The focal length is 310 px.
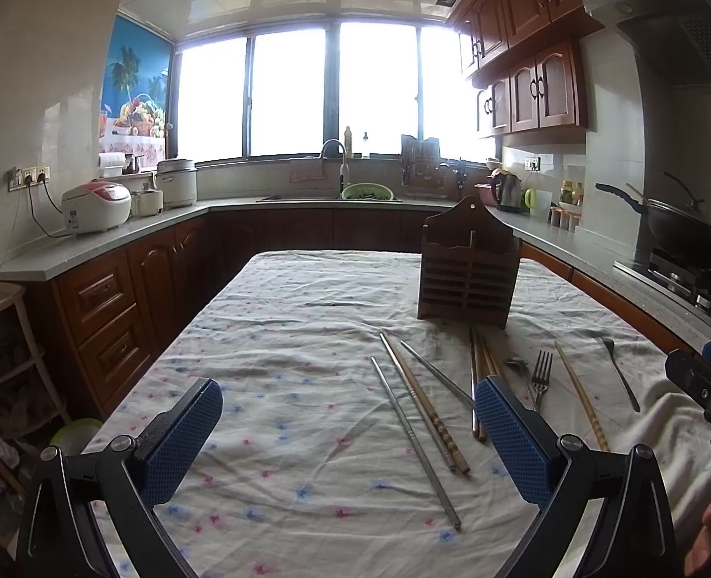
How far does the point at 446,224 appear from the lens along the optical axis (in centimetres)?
46.0

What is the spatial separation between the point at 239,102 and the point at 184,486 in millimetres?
2535

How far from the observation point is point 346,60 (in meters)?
1.882

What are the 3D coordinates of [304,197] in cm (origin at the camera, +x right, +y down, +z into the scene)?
(-35.0, -62.9, 202.9)

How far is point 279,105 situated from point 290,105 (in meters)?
0.083

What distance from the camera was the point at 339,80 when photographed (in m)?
1.931

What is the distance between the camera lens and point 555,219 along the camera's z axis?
3.934 feet

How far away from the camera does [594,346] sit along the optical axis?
360mm

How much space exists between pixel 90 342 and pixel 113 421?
0.779m

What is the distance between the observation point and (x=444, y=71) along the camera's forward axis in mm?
1896

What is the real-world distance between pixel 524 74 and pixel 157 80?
8.231ft

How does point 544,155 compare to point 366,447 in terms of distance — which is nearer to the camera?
point 366,447

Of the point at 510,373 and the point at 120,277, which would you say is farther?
the point at 120,277

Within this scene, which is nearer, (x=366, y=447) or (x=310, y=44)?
(x=366, y=447)

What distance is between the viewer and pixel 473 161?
2118 mm

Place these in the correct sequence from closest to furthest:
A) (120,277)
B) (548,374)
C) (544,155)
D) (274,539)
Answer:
(274,539) → (548,374) → (120,277) → (544,155)

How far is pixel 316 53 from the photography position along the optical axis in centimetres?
184.7

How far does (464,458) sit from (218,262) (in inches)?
67.22

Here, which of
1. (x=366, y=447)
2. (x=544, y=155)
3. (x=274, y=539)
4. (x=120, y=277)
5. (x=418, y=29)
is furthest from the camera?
(x=418, y=29)

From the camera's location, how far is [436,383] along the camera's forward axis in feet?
1.031

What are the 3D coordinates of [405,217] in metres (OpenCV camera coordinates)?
(0.262, -0.373, 1.560)

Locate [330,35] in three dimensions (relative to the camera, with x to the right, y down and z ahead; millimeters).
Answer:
(-178, -1966, 1773)

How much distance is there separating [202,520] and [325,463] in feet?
0.352
